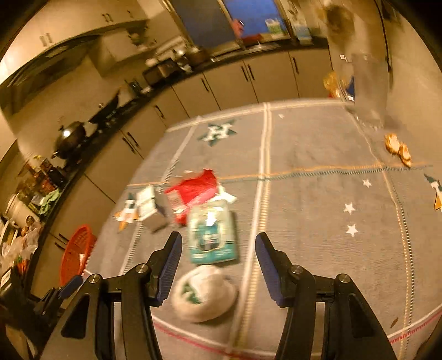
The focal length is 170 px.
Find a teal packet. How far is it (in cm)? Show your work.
Position in the image: (211, 235)
Edge pixels: (188, 235), (236, 227)
Size in the image = sqrt((236 - 188)^2 + (235 - 227)^2) = 49 px
Real size ≈ 6.0 cm
Distance from the camera = focal length * real size / size in the image = 170 * 6.0 / 49 = 20.8 cm
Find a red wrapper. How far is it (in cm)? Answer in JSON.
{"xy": [195, 190], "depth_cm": 26.9}
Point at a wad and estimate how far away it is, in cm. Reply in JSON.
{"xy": [204, 294], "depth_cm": 12.4}
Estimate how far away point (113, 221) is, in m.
0.33
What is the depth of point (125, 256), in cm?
25.2
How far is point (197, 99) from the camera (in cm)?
142.7
